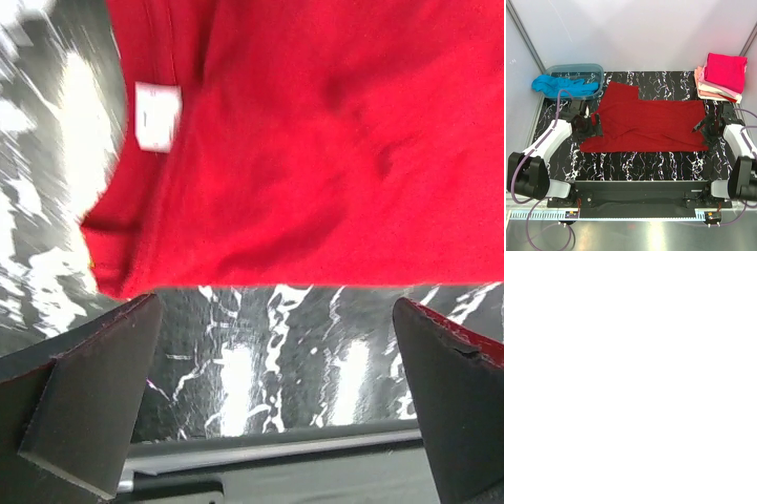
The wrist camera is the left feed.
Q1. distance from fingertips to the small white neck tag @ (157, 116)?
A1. The gap is 12.0 cm.

